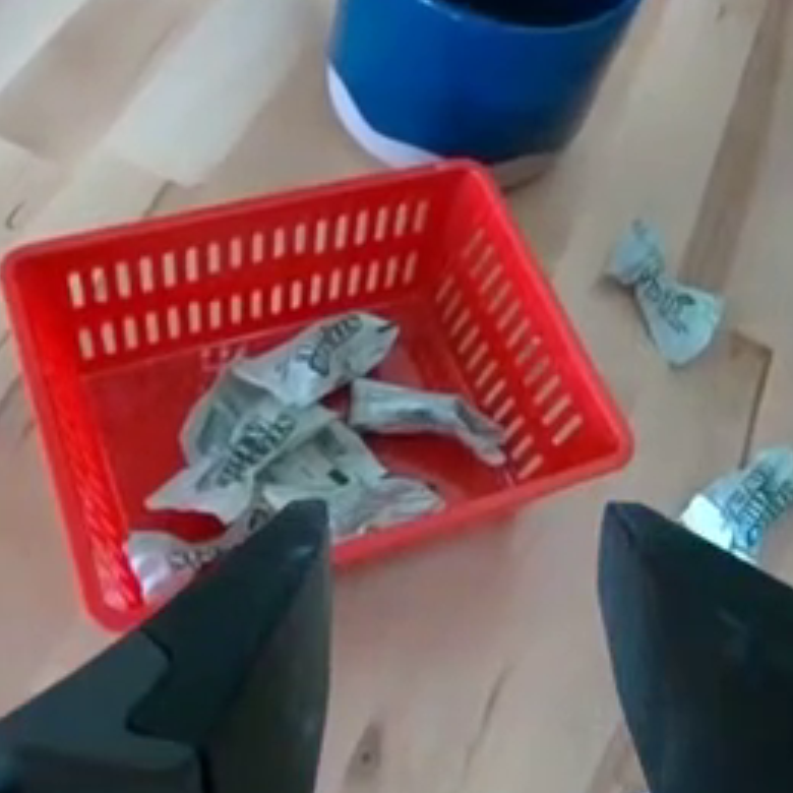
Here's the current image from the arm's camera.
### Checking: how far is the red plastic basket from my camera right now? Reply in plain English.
12.2 inches.

